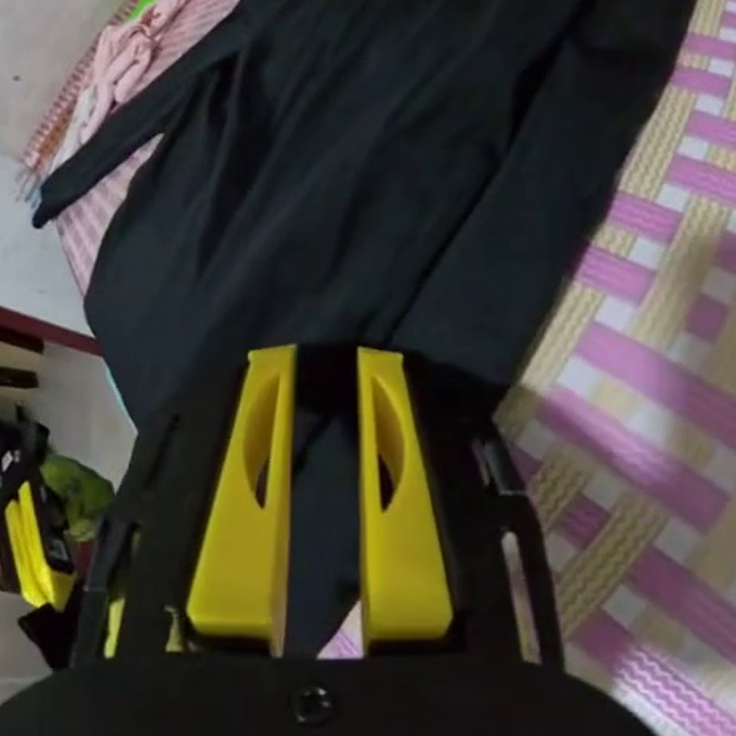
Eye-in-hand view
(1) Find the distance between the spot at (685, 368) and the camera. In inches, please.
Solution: About 5.4 inches
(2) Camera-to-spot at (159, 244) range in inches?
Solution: About 13.8 inches
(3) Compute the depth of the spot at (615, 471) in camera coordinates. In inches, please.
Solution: About 5.6 inches
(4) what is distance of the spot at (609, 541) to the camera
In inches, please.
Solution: About 5.5 inches
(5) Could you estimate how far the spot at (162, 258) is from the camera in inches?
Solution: About 13.4 inches
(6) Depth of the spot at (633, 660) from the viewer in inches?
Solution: About 4.8 inches
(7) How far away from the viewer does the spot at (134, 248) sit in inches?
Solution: About 14.8 inches
